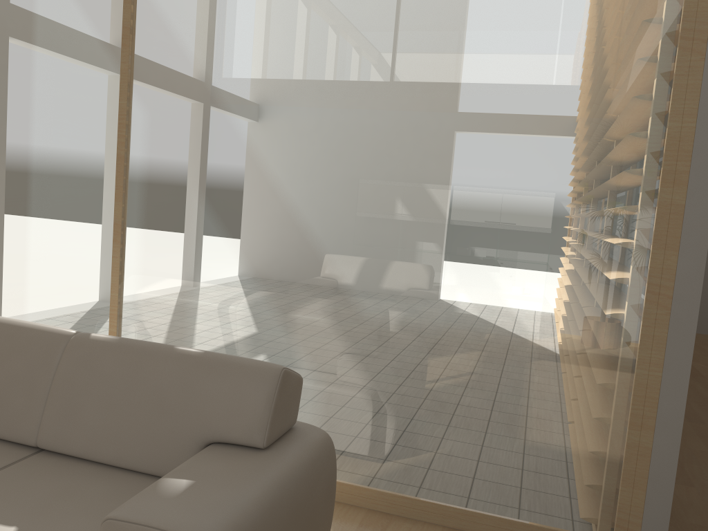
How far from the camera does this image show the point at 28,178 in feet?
11.1

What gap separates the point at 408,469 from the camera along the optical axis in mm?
2839

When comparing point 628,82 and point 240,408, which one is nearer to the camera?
point 240,408

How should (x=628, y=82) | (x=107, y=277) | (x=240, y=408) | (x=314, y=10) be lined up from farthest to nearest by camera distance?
1. (x=107, y=277)
2. (x=314, y=10)
3. (x=628, y=82)
4. (x=240, y=408)

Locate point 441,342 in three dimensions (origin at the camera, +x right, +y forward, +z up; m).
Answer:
(0.39, 2.75, -0.35)

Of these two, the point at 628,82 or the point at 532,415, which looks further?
the point at 532,415

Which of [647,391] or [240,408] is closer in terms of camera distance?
[240,408]

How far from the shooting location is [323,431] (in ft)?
7.70

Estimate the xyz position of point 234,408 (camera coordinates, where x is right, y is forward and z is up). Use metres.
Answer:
(-0.41, 2.10, -0.49)

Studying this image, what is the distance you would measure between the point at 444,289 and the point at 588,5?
1306 millimetres

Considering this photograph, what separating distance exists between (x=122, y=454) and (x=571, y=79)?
88.8 inches

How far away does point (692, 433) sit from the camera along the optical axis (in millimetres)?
4400

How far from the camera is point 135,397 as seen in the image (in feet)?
7.21

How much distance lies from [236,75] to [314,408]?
5.42 ft

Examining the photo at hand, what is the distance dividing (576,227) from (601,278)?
0.23m

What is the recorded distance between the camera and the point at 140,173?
315 cm

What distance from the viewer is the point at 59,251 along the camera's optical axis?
336cm

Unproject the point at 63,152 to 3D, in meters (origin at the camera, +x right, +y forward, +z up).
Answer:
(-1.57, 3.31, 0.61)

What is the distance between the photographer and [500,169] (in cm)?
262

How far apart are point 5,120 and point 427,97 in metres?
2.38

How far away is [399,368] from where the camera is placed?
2818mm

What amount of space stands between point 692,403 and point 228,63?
4.63 metres

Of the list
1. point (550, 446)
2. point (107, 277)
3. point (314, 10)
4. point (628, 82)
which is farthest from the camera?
point (107, 277)
